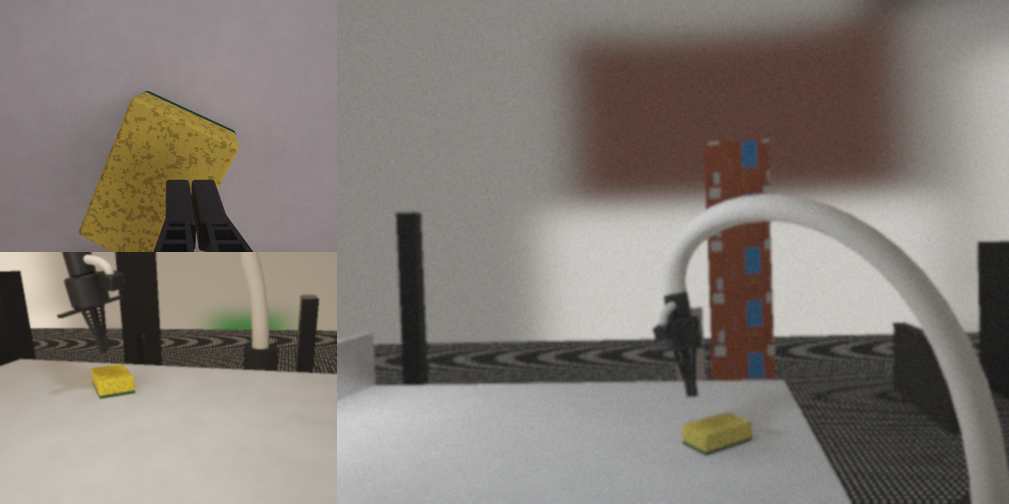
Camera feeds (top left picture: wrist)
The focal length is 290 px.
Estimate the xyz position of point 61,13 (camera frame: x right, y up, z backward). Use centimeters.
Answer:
(-7.6, 8.0, -20.7)

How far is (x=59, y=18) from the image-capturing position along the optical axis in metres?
0.208

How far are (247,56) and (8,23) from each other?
17.4cm

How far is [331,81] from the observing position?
7.46 inches

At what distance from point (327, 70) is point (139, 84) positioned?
12.3cm

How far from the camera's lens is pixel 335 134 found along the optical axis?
19.7 cm

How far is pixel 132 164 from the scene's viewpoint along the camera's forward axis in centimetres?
18.7

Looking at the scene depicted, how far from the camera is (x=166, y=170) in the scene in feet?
0.606

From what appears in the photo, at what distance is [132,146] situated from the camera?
18.5 cm

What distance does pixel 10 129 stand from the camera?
237 mm

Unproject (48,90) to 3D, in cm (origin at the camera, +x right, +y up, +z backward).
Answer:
(-9.2, 2.7, -22.3)

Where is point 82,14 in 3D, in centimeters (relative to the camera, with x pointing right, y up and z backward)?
(-6.0, 7.8, -20.5)

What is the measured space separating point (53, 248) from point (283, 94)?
9.08 inches

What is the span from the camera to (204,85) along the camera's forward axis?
20.3cm

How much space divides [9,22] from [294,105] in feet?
0.691

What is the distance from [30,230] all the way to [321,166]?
243 mm

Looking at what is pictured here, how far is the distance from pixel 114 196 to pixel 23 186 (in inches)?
4.04

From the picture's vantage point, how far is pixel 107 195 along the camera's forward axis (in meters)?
0.196
